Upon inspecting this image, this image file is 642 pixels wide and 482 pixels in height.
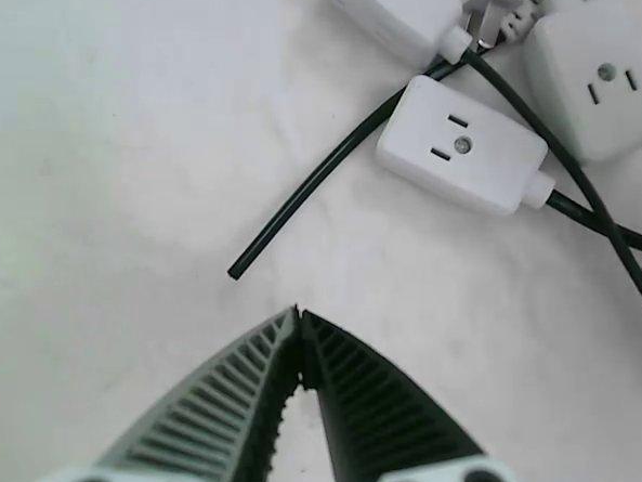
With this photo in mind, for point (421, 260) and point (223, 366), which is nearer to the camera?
point (223, 366)

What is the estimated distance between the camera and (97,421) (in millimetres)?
176

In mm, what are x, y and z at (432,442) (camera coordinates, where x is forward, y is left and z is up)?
(85, -19, -34)

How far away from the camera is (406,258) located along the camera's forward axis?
0.160 m

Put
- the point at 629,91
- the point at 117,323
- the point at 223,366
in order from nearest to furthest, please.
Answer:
the point at 223,366, the point at 629,91, the point at 117,323

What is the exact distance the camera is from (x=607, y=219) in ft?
0.483

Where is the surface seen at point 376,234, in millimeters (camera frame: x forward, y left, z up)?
(160, -18, 2)

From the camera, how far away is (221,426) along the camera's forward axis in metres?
0.088

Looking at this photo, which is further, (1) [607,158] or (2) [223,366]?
(1) [607,158]

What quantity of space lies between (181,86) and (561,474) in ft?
0.586

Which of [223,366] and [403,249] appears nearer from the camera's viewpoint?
[223,366]

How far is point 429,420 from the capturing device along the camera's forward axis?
9.0 cm

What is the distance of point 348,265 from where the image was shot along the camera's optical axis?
16.3 centimetres

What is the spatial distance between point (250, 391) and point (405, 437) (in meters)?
0.030

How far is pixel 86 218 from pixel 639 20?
190 mm

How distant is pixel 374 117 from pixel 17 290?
140 millimetres

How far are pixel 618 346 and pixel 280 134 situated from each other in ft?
0.417

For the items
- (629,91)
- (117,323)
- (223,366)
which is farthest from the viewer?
(117,323)

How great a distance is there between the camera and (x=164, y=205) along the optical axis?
0.559ft

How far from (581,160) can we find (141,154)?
0.141m

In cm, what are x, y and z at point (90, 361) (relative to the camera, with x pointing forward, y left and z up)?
(17.6, 8.2, -4.2)

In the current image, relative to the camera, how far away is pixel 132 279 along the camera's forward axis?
173 millimetres

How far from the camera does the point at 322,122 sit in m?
0.163
